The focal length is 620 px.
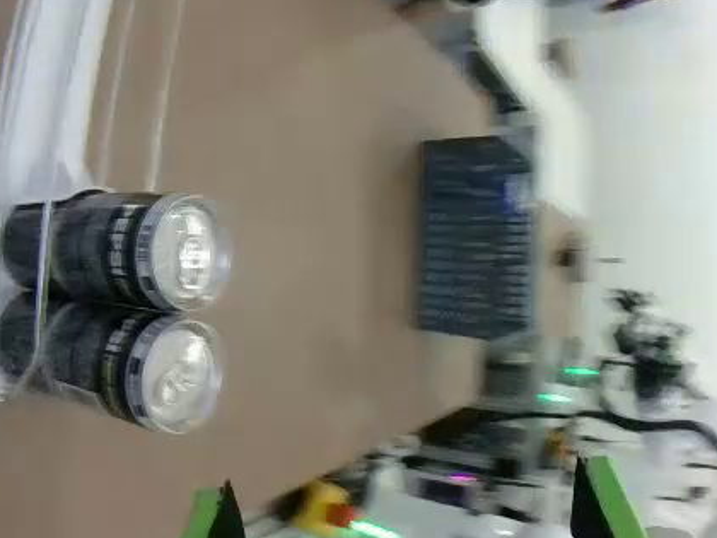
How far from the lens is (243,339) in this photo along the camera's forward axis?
552 mm

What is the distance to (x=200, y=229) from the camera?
0.954 ft

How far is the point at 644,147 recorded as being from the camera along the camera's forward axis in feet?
12.60

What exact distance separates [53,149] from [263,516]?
61.9 cm

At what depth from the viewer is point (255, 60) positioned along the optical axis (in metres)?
0.54

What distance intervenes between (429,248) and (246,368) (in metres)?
0.40

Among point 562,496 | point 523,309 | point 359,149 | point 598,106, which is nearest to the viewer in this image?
point 359,149

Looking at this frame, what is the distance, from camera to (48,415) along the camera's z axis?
37.2 cm

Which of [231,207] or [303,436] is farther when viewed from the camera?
[303,436]

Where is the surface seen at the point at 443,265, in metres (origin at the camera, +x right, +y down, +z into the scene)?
(0.118, -0.005, 0.865)

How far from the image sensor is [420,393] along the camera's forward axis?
92.8 cm

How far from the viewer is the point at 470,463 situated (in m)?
2.81

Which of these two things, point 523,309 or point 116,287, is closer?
point 116,287

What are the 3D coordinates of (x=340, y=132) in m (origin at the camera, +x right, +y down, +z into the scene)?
(-0.021, -0.153, 0.683)

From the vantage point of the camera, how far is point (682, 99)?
369.2 cm

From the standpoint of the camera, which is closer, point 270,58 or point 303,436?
point 270,58

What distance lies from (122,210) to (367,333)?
0.51 m

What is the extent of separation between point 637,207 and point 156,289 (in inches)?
162.87

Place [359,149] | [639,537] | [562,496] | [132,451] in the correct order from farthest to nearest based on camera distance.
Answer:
[562,496] → [359,149] → [132,451] → [639,537]

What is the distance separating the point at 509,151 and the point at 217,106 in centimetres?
44.4

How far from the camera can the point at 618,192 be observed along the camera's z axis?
3.95m

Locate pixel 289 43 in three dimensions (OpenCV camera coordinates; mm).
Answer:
(-69, -223, 586)

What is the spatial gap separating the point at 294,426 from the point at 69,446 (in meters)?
0.28
